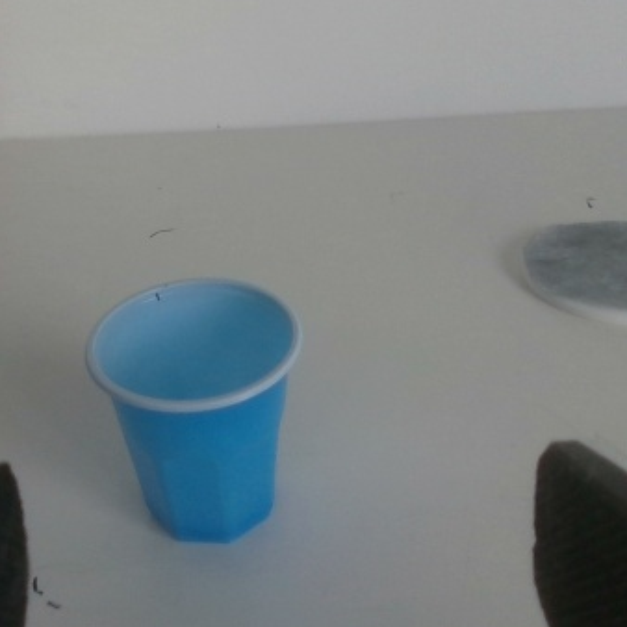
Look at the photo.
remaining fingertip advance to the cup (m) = 0.20
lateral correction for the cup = left
